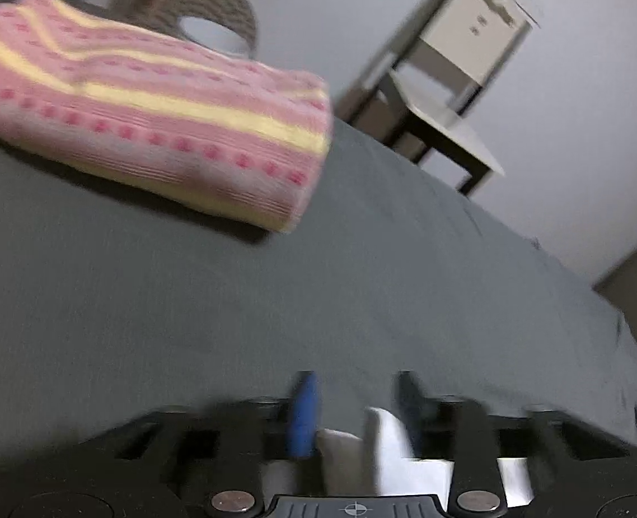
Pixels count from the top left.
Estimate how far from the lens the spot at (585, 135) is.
1676 millimeters
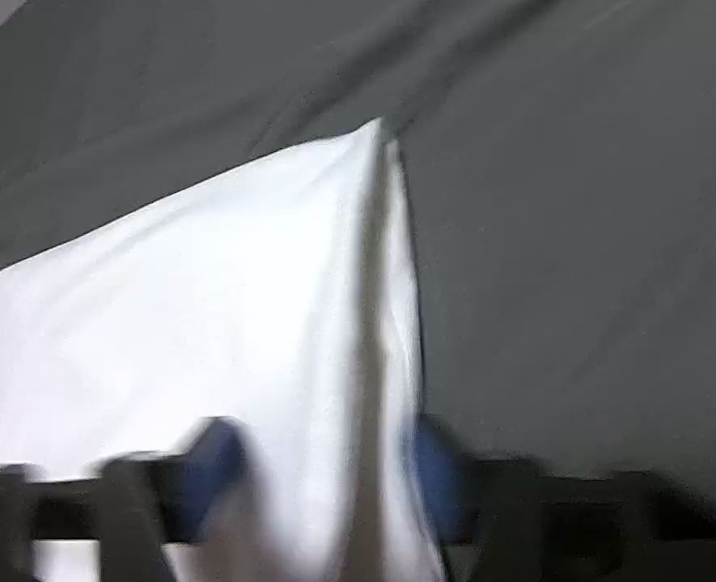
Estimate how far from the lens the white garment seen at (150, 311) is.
188 millimeters
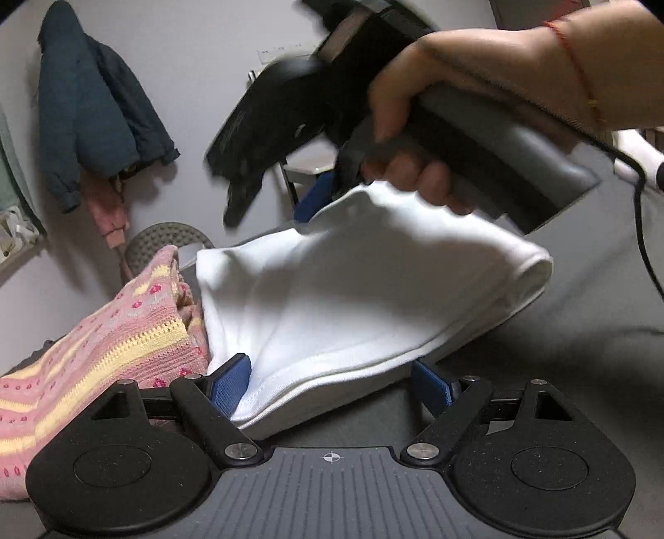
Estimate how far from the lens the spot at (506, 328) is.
187 millimeters
